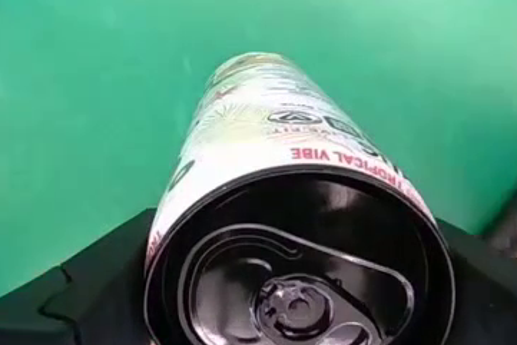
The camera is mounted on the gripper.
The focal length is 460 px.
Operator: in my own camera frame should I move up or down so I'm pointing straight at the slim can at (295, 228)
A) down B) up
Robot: B)
